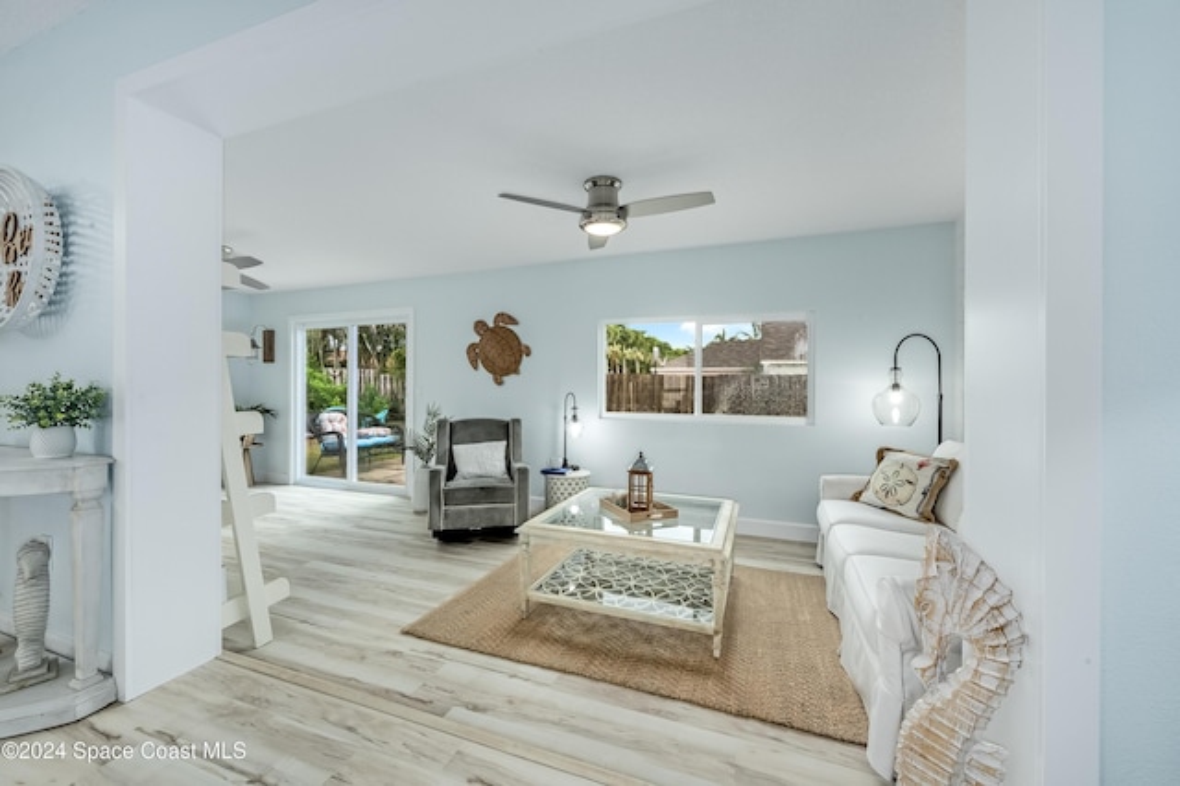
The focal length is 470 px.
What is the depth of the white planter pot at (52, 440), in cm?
160.2
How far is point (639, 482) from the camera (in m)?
2.711
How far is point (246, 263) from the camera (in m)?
2.125
